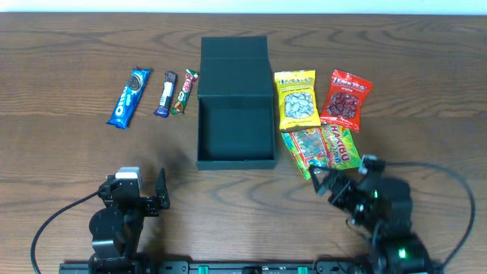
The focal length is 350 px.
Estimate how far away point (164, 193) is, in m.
0.716
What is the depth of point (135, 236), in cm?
65.5
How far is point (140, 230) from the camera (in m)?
0.675
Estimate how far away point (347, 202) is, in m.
0.690
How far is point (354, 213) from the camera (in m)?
0.675
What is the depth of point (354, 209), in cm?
67.6
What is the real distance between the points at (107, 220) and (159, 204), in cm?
16.0
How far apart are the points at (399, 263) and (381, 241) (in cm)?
5.8
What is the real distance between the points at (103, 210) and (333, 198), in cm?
42.9
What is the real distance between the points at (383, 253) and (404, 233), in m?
0.062
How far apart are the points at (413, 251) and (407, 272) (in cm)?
3.8
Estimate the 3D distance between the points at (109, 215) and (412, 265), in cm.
50.7
